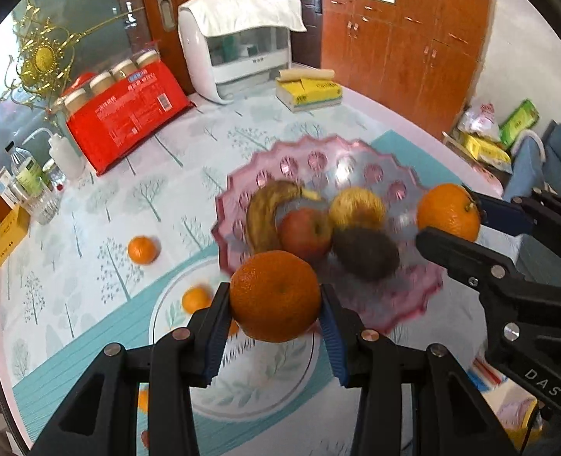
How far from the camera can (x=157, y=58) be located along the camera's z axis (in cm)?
39.8

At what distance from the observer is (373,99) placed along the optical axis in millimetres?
1737

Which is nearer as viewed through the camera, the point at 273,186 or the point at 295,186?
the point at 273,186

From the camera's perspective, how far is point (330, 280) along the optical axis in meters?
0.273

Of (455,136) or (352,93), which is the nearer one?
(352,93)

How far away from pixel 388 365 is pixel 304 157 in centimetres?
30.6

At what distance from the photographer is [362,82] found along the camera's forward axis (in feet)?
5.620

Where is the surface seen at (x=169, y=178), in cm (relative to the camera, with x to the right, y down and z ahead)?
(-19.8, -9.0, 38.7)

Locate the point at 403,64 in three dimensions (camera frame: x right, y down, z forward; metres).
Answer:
(0.936, -1.228, 1.300)

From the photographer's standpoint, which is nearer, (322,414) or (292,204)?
(322,414)

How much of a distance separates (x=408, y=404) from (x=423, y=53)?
1.909 metres

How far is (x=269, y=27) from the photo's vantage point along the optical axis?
43.3 centimetres

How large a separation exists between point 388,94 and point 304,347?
202.5 cm

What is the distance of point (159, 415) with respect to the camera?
40 mm

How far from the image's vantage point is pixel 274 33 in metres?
0.453

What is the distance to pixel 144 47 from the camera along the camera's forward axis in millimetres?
380

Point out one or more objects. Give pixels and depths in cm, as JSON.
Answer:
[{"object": "apple", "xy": [306, 233], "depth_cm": 24.8}, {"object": "white plate", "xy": [258, 400], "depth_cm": 20.2}]

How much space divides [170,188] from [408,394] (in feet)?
1.503
